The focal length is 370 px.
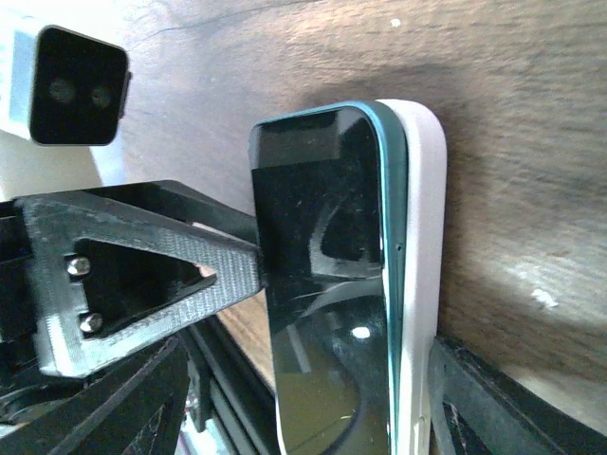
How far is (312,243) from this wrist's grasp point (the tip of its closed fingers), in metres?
0.032

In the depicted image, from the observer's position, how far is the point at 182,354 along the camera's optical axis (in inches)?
3.17

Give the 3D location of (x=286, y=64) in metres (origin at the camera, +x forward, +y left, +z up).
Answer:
(0.146, 0.006, 0.064)

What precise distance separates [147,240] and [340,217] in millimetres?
68

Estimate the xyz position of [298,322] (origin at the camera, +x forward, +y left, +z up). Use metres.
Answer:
(0.122, 0.001, -0.031)

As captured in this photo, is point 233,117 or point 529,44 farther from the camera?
point 233,117

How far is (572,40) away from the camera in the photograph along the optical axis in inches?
2.65

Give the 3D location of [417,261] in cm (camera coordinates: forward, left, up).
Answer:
(8.6, -2.7, -0.8)

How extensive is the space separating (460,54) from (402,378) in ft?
0.261

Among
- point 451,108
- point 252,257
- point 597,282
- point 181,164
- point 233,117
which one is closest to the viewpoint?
point 597,282

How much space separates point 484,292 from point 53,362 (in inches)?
5.67

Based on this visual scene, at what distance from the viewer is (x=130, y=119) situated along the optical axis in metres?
0.437

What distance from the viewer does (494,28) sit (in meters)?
0.078

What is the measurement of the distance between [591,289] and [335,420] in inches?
3.28

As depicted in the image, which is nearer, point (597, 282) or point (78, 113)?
point (597, 282)

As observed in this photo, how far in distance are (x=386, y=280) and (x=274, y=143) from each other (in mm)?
55

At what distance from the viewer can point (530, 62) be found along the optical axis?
0.241 feet

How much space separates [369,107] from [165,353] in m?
0.071

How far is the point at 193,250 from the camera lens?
0.124 meters

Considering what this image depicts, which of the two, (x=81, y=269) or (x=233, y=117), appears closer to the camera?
(x=81, y=269)

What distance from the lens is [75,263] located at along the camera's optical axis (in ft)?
0.410

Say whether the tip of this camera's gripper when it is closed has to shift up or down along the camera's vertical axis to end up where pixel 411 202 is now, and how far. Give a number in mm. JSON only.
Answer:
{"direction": "up", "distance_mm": 40}

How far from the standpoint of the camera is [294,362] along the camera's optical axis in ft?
0.426

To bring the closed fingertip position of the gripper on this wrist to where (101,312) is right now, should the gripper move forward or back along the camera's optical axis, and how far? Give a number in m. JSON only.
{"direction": "forward", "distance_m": 0.039}

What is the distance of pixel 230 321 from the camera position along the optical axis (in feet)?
0.777

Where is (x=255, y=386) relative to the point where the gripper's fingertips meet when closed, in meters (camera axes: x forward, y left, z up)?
(0.134, 0.030, -0.064)

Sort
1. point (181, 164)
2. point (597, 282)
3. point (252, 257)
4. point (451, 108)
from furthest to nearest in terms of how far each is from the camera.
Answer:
1. point (181, 164)
2. point (252, 257)
3. point (451, 108)
4. point (597, 282)
